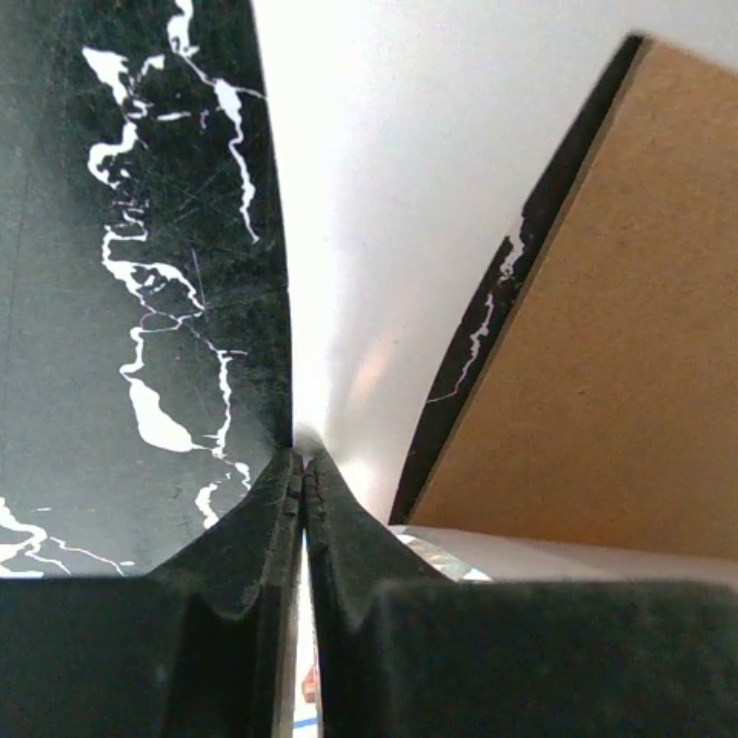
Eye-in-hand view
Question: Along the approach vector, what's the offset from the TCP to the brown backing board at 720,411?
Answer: 15 millimetres

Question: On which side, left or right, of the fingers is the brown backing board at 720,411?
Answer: Right

